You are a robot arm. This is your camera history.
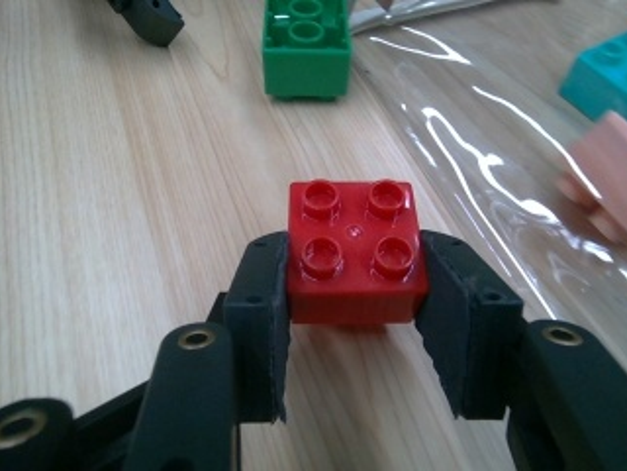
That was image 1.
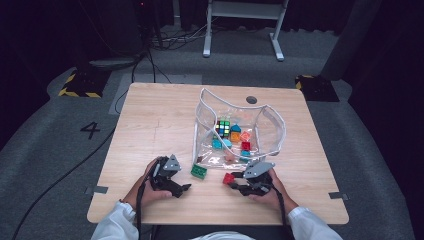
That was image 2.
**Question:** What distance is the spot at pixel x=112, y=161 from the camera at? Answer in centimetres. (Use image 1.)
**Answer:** around 14.9 centimetres

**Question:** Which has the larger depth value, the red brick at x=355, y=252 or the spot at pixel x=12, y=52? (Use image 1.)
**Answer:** the spot at pixel x=12, y=52

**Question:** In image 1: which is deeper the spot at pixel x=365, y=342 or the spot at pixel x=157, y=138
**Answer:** the spot at pixel x=157, y=138

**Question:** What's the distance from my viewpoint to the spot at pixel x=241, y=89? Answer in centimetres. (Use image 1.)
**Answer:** around 17.2 centimetres

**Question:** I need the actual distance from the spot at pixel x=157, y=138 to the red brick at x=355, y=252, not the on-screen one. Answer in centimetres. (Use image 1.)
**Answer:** around 10.0 centimetres

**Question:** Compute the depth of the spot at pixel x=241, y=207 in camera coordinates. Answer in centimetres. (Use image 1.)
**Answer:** around 14.0 centimetres

